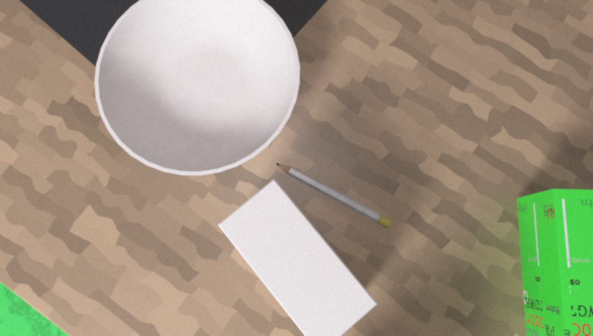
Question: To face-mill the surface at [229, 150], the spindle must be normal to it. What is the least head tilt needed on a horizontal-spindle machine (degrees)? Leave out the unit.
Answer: 51

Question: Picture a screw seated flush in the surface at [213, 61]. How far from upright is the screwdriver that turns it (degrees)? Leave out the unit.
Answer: 0

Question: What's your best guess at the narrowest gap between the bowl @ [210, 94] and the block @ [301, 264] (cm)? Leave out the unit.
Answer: 2.8

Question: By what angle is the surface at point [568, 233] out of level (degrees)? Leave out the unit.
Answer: 0

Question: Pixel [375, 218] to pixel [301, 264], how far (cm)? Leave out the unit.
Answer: 9.3

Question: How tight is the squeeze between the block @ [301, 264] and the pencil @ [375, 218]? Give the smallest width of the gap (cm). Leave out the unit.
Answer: 1.5

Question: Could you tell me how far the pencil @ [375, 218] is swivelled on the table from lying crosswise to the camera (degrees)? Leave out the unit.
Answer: 29

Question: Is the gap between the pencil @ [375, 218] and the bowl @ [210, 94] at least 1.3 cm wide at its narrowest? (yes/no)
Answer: Yes.

